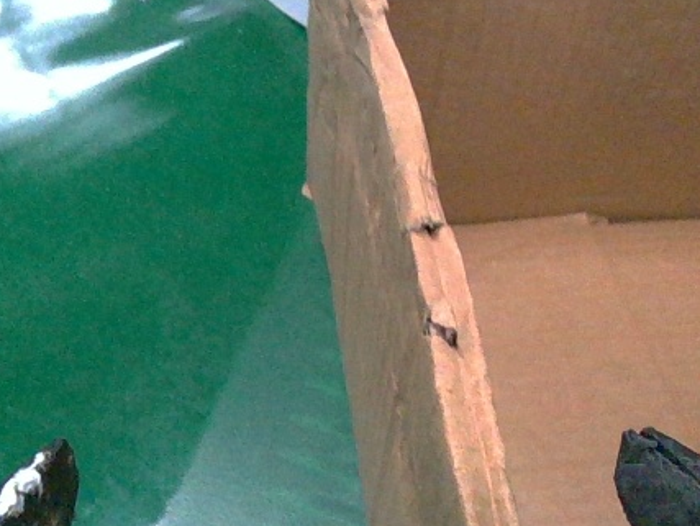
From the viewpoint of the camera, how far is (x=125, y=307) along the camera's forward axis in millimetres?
366

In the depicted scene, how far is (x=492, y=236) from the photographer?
0.39 meters

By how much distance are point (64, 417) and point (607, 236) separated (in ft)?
1.04

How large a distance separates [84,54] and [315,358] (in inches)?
13.44

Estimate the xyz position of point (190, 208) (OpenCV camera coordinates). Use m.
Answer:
(-0.101, -0.034, 0.417)

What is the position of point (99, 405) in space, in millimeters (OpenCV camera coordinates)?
(-128, 73, 325)

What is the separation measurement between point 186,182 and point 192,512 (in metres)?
0.22

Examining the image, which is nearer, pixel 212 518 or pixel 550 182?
pixel 212 518

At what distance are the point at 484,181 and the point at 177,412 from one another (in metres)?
0.20

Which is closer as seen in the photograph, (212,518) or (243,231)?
(212,518)

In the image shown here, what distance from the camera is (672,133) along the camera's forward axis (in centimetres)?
36.1

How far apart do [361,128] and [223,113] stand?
1.010 feet

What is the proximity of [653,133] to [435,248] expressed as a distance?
0.27 metres

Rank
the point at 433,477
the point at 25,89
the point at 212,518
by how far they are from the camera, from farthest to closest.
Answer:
the point at 25,89 > the point at 212,518 > the point at 433,477

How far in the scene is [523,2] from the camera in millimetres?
294

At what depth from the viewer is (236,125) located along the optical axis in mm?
472

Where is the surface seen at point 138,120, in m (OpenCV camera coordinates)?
(-0.152, -0.103, 0.473)

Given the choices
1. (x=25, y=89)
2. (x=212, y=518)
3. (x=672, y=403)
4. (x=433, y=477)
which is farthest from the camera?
(x=25, y=89)

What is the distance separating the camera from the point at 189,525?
288 millimetres

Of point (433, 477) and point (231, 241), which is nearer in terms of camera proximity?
point (433, 477)

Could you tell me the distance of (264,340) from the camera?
35.4cm

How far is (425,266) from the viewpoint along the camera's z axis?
13.2 cm

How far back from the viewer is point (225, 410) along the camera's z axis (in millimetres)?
326
